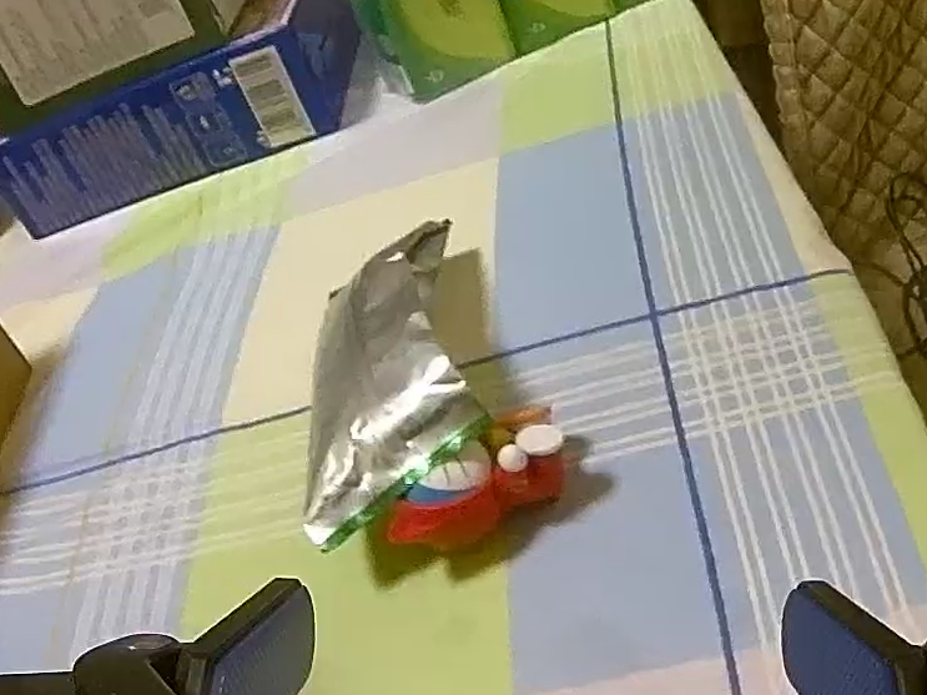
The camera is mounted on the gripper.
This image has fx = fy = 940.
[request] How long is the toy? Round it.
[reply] 0.07 m
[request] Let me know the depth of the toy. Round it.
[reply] 0.34 m
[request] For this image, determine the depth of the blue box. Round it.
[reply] 0.61 m
